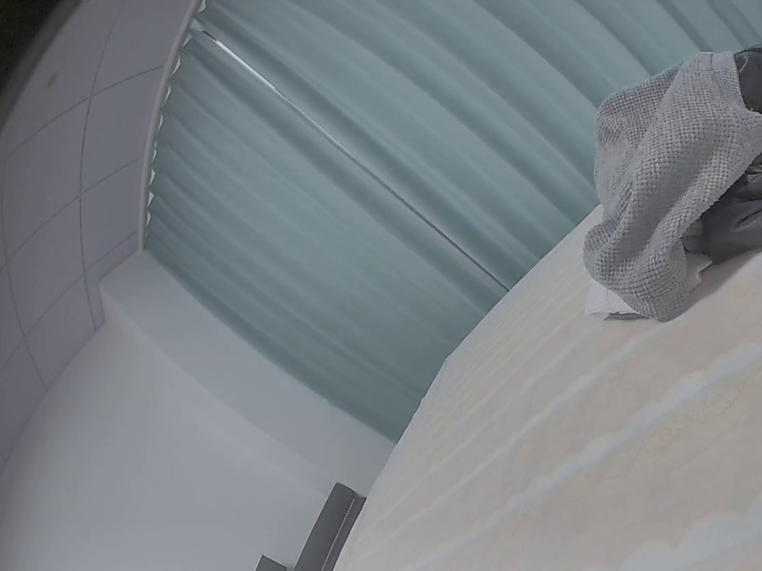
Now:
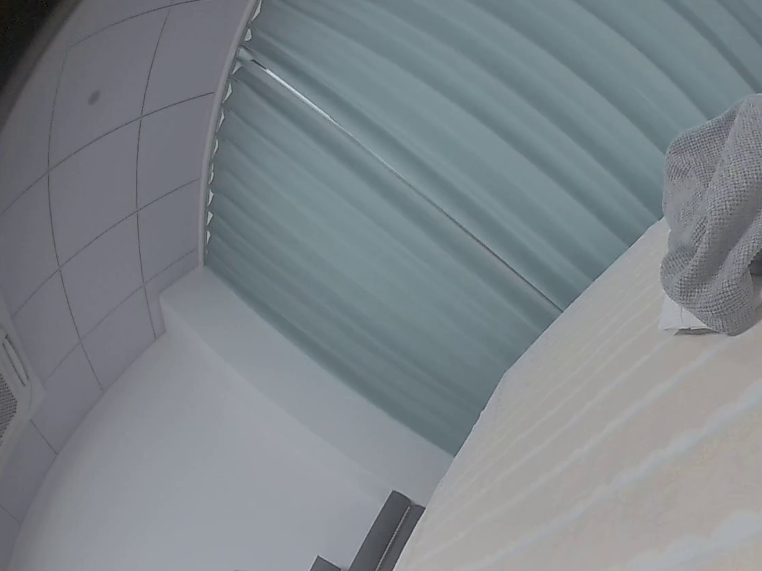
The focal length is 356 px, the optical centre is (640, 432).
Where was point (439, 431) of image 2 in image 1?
[384, 420]
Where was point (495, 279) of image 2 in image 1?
[438, 259]
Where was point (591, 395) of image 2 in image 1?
[517, 386]
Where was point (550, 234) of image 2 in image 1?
[496, 212]
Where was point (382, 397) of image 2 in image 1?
[323, 384]
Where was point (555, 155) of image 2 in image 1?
[504, 129]
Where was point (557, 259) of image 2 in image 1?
[503, 238]
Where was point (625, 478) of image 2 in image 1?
[538, 488]
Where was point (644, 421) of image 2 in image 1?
[563, 420]
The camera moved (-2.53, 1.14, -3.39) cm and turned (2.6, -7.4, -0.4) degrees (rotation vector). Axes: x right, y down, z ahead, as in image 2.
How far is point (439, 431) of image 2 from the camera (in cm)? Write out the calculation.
Same point in image 1: (384, 420)
Lens distortion: too large to triangulate
Depth by eye ≈ 233.4 cm
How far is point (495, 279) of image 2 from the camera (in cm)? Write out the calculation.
Same point in image 1: (438, 259)
Lens distortion: too large to triangulate
Depth by eye ≈ 151.0 cm
